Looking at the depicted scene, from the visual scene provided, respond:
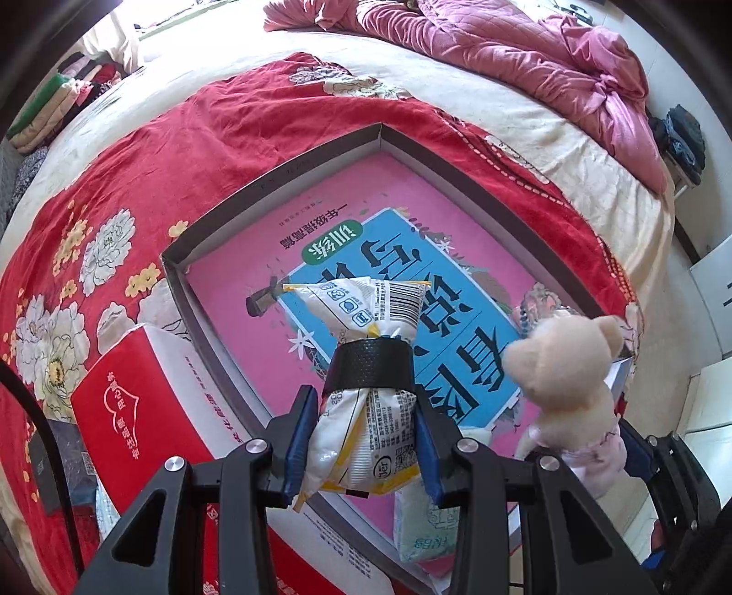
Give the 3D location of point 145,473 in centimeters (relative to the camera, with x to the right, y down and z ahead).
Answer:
(-8.8, 6.2, 7.5)

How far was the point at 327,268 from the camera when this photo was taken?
19.6 cm

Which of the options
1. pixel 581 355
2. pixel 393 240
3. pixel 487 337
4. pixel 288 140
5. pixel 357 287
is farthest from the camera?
pixel 288 140

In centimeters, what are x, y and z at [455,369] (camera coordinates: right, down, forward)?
(6.0, 3.2, 17.4)

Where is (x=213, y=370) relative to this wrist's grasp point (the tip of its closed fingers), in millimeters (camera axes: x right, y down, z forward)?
(-86, -5, 13)

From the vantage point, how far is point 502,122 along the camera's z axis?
0.934 ft

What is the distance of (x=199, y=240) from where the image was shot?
0.602ft

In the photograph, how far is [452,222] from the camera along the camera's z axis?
21.2 cm

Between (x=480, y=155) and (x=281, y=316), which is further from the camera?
(x=480, y=155)

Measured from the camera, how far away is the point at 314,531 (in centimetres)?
9.6

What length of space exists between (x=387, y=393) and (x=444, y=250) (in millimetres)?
142

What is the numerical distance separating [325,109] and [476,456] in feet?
1.122

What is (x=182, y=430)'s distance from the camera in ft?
0.284

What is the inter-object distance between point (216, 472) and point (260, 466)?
1.5cm

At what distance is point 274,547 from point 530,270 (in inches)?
9.56

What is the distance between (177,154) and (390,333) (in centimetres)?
36.4

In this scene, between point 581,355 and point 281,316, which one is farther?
point 281,316

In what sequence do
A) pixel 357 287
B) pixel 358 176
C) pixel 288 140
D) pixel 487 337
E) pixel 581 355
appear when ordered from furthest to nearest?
1. pixel 288 140
2. pixel 358 176
3. pixel 487 337
4. pixel 357 287
5. pixel 581 355

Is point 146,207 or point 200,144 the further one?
point 200,144

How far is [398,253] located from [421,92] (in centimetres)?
31.8

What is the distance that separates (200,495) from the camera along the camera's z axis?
0.061m

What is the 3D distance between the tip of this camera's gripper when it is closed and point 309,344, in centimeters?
6.1

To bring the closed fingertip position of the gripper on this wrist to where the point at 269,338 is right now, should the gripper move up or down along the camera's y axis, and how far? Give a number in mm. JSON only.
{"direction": "up", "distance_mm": 23}

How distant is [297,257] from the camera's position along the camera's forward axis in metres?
0.198

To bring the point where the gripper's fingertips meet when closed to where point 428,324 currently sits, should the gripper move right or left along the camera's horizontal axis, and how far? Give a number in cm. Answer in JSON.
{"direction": "right", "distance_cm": 4.4}

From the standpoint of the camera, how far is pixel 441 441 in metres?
0.081

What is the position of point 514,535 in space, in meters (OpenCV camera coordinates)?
(0.094, 0.134, 0.116)
